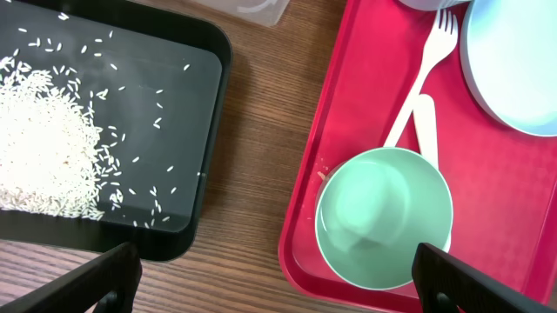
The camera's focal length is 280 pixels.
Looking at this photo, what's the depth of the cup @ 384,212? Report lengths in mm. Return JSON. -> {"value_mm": 275}
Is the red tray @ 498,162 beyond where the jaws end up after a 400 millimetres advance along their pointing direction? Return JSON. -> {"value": false}
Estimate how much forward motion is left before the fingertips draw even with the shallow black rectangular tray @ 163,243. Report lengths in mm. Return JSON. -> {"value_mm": 111}
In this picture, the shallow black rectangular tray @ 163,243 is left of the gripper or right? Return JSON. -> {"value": "left"}
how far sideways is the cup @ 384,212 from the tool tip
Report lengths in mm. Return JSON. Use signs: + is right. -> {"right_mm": 103}
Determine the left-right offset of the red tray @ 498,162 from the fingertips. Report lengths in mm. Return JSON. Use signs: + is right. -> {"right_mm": 232}
